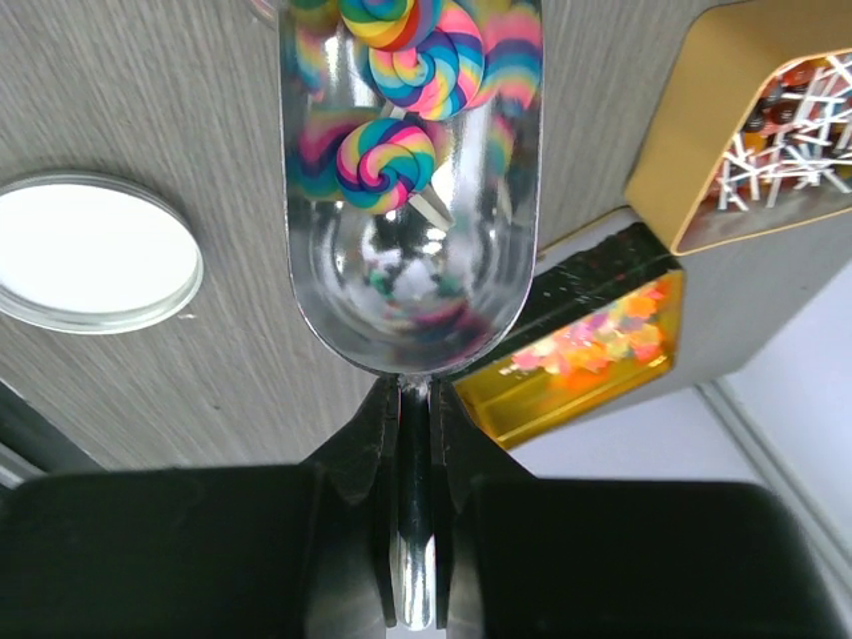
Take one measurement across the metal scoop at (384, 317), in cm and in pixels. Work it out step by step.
True size ≈ 5.4 cm
Edge pixels: (305, 320), (518, 313)
Apparent size = √((518 - 305)² + (320 - 313)²) = 213 px
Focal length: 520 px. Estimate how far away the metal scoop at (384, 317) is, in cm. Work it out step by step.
Depth = focal length · true size / apparent size = 520 · 5.4 / 213 = 13.2 cm
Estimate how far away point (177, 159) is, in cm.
20.4
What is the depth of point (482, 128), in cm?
13.0
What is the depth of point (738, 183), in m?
0.31
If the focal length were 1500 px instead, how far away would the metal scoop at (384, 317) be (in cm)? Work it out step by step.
Depth = focal length · true size / apparent size = 1500 · 5.4 / 213 = 38.0 cm
